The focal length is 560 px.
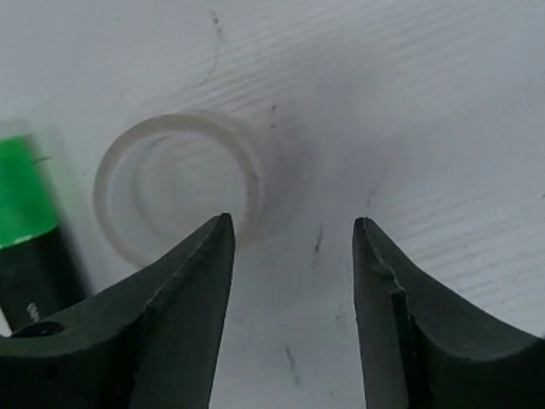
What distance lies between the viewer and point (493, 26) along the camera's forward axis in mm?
168

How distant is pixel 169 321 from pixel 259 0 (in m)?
0.119

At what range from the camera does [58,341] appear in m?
0.072

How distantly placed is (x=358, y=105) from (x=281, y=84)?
2.6cm

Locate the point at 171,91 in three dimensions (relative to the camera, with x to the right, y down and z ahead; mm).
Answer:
(-33, -37, 182)

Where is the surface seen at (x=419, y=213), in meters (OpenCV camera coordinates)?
(0.049, 0.003, 0.182)

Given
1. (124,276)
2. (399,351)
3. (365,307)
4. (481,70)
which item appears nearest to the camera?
(399,351)

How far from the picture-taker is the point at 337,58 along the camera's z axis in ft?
0.573

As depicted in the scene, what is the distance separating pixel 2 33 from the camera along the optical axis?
0.183 m

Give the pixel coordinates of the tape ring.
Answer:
(179, 125)

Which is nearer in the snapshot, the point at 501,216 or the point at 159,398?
the point at 159,398

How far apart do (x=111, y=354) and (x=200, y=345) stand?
0.153 feet

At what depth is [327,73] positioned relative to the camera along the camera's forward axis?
0.577 ft

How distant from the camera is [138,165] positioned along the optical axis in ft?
0.615

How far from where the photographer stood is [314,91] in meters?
0.177

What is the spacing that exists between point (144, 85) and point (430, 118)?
94 mm

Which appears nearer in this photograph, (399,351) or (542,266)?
(399,351)

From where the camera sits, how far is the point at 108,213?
19.2 centimetres
